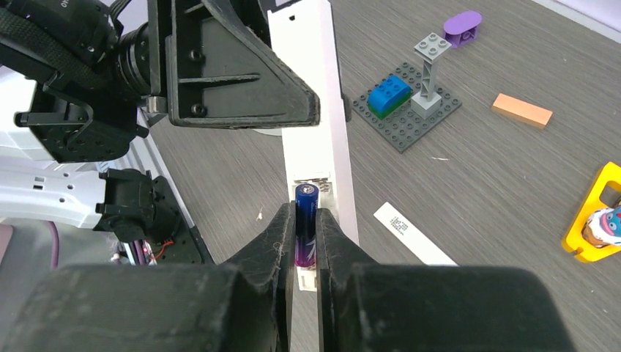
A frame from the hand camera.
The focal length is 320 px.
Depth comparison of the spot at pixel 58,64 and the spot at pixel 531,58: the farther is the spot at pixel 531,58.
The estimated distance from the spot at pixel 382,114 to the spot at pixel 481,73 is 18.2 cm.
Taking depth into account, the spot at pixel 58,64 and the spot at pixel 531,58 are 61.4 cm apart.
